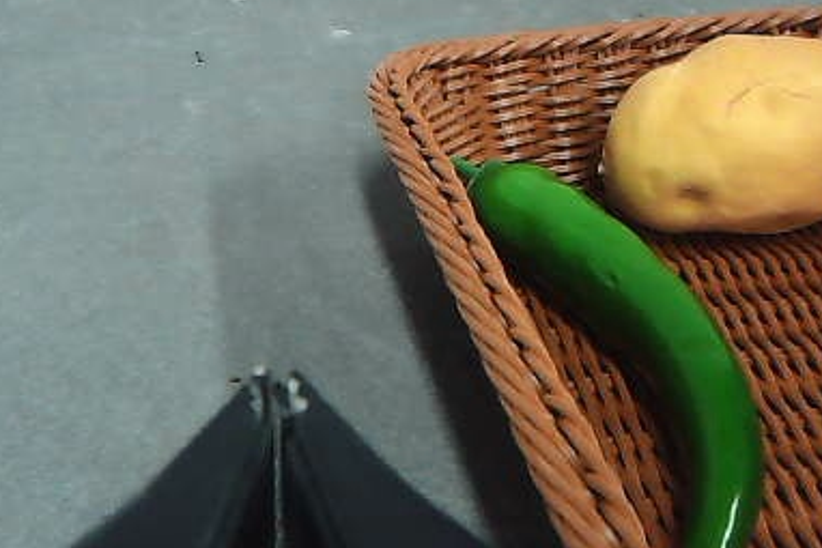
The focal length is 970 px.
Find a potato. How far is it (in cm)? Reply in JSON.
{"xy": [749, 132], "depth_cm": 29.2}
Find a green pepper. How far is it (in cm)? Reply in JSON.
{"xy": [640, 314], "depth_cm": 26.2}
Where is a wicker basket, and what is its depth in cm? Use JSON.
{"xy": [519, 338], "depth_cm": 22.5}
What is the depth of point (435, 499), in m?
0.26
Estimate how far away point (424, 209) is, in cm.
26.4
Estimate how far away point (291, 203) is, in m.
0.38
